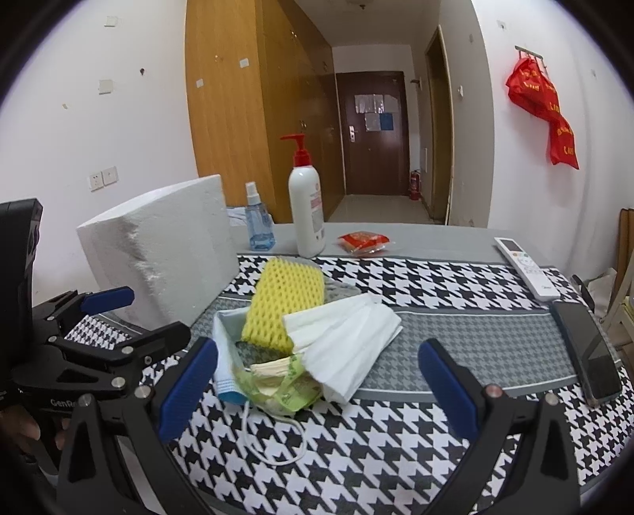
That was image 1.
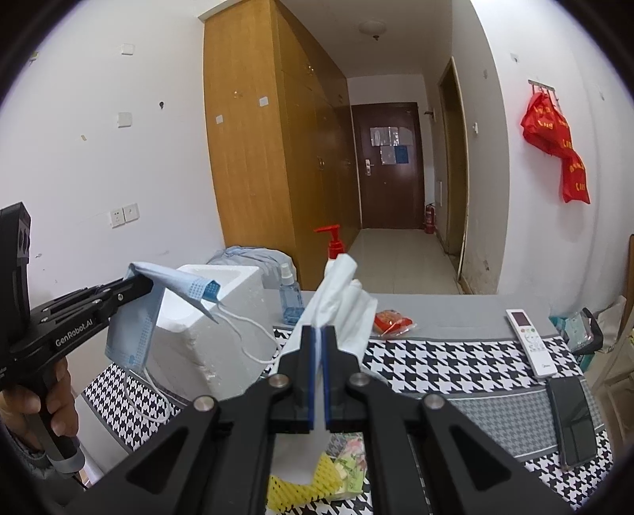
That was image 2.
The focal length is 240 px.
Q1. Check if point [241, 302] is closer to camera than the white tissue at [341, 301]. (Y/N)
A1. N

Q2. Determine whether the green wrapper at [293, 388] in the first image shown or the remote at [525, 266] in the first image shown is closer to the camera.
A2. green wrapper

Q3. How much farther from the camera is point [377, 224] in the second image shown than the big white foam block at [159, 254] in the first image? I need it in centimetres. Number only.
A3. 361.1

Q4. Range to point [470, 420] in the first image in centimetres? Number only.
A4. 5.7

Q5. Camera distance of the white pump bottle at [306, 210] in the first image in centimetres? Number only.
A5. 36.1

